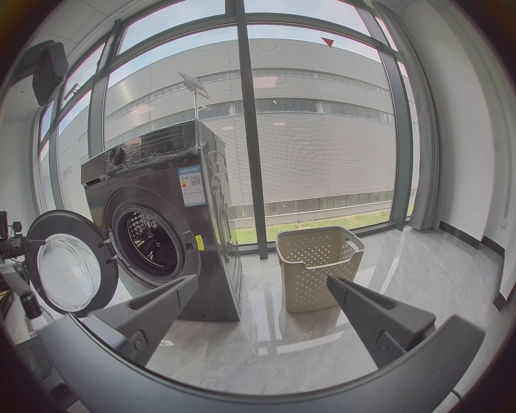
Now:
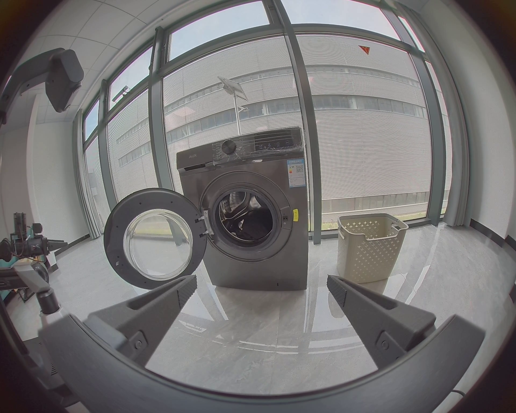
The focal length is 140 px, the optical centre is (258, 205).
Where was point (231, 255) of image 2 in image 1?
[146, 283]
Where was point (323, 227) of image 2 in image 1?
[272, 239]
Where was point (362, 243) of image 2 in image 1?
[303, 272]
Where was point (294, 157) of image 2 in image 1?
[187, 164]
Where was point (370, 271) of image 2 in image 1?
[318, 299]
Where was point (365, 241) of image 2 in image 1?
[305, 270]
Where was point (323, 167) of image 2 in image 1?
[267, 170]
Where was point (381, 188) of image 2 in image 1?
[337, 193]
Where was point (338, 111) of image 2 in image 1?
[287, 106]
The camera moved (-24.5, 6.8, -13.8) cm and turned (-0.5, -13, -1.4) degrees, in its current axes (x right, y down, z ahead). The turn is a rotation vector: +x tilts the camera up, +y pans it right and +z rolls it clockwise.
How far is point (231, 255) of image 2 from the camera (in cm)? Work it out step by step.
Match in image 1: (146, 283)
Lens distortion: too large to triangulate
Estimated depth ≈ 70.9 cm
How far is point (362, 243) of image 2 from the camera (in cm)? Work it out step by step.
Match in image 1: (303, 272)
Lens distortion: too large to triangulate
Estimated depth ≈ 57.6 cm
